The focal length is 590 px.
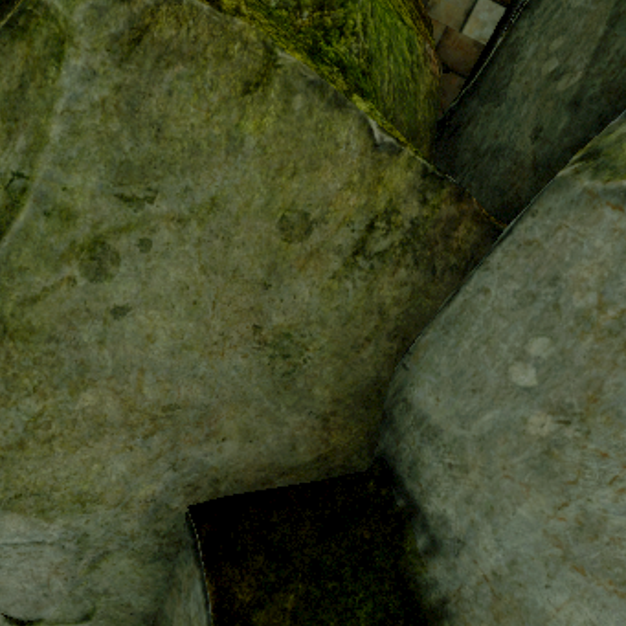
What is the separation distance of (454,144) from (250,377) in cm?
190

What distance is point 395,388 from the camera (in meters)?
2.14

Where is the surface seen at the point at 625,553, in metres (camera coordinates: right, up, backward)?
(0.82, -0.64, -1.55)

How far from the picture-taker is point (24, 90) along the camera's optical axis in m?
1.78

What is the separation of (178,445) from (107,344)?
1.47 ft

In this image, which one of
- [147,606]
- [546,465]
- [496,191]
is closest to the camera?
[546,465]

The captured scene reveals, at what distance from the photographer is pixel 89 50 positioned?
174 centimetres

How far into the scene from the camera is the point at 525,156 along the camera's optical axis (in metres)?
2.67

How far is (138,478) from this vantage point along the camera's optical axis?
2072 mm

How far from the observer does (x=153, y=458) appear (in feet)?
6.76

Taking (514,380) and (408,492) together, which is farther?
(408,492)

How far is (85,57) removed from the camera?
174 centimetres

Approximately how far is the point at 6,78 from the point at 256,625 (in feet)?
6.28

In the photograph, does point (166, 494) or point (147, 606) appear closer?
point (166, 494)

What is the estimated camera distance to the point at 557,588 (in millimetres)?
1683

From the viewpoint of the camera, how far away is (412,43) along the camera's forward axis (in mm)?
2645

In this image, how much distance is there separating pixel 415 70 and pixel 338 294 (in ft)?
4.11

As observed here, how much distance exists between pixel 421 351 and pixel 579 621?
0.92 m

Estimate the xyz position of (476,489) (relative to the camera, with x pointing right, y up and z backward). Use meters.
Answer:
(0.51, -0.56, -1.84)

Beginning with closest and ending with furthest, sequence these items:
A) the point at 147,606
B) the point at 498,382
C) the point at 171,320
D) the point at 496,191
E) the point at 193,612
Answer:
the point at 498,382, the point at 171,320, the point at 193,612, the point at 147,606, the point at 496,191

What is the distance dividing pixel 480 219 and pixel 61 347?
1.50 m

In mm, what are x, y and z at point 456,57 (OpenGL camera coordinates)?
(1714, 3051, -7236)

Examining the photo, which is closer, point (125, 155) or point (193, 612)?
point (125, 155)
